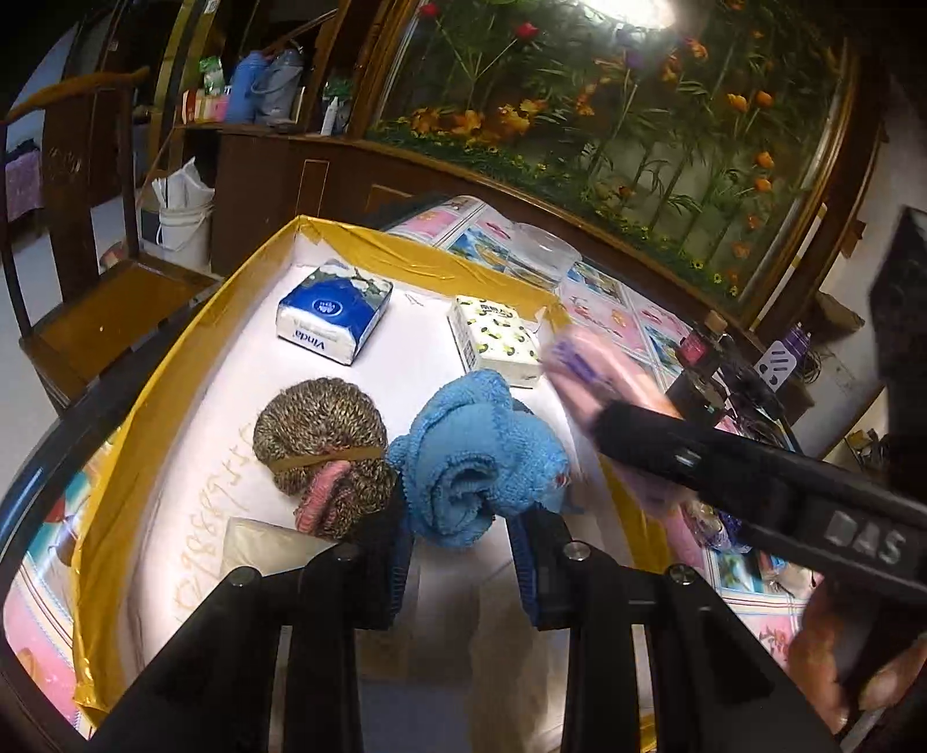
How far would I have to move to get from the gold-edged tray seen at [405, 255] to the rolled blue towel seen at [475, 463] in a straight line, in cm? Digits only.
23.3
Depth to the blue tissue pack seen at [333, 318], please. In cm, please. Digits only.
19.7
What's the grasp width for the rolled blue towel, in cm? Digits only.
4.7
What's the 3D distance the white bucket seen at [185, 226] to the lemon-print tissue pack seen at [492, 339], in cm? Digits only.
181.8
